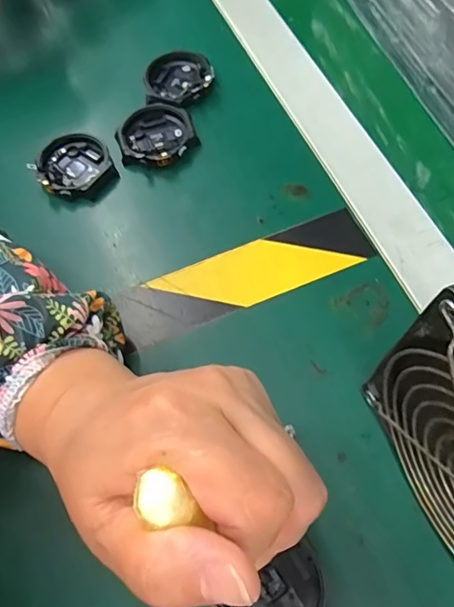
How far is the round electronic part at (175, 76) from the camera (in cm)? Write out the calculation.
Endpoints: (144, 77), (215, 77)
True span ≈ 5.3 cm
Span in the image = 215 - 144 = 71 px
Focal length ≈ 480 px
Distance from the camera = focal length × true span / span in the image = 480 × 5.3 / 71 = 35.8 cm
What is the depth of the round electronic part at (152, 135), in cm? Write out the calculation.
Endpoints: (115, 135), (197, 135)
True span ≈ 5.8 cm
Span in the image = 197 - 115 = 82 px
Distance from the camera = focal length × true span / span in the image = 480 × 5.8 / 82 = 34.0 cm
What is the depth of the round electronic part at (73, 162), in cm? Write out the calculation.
Endpoints: (48, 193), (102, 143)
True span ≈ 5.1 cm
Span in the image = √((102 - 48)² + (193 - 143)²) = 74 px
Distance from the camera = focal length × true span / span in the image = 480 × 5.1 / 74 = 33.1 cm
